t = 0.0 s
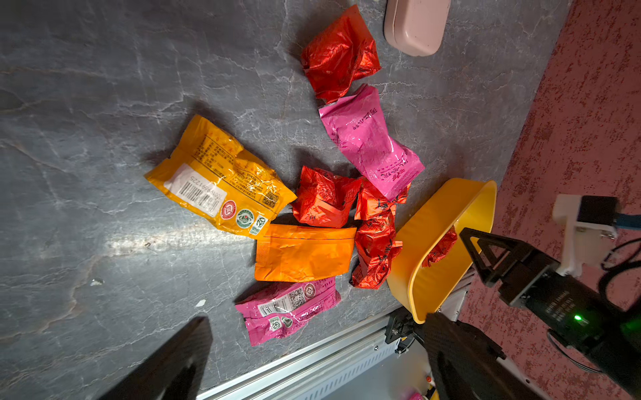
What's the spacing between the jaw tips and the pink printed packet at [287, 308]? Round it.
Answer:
6 inches
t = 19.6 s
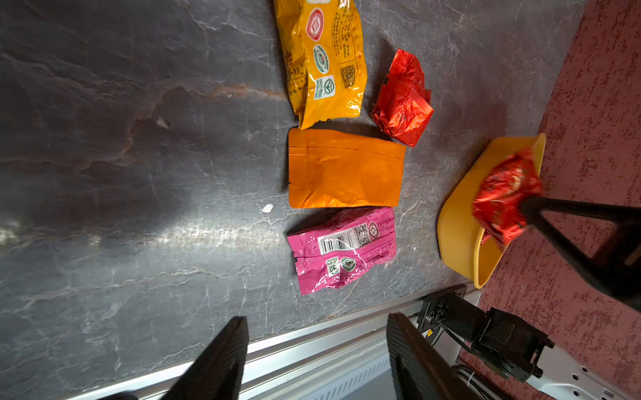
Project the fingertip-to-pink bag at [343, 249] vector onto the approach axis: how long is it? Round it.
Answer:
4 inches
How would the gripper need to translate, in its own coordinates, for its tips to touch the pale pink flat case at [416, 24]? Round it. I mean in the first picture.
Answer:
Right by 4 inches, then up by 5 inches, then forward by 8 inches
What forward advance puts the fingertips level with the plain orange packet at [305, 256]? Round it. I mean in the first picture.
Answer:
5 inches
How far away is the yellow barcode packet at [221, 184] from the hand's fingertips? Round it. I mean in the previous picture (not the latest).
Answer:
4 inches
